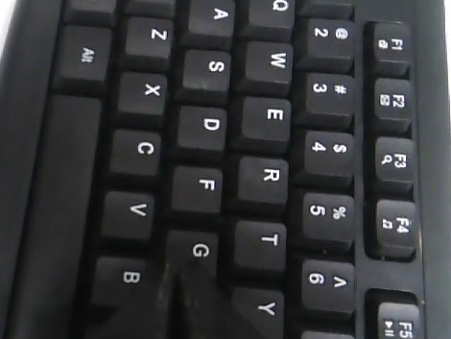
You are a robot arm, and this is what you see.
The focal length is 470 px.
- From the wrist camera, does the keyboard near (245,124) show up left or right of the gripper?
- Should be right.
- In the gripper's camera frame: up or down to point at the keyboard?
- Nudge it up.
- How far does the arm still need to advance before the fingertips are even with the keyboard, in m? A rough figure will do.
- 0.04 m from the fingertips.
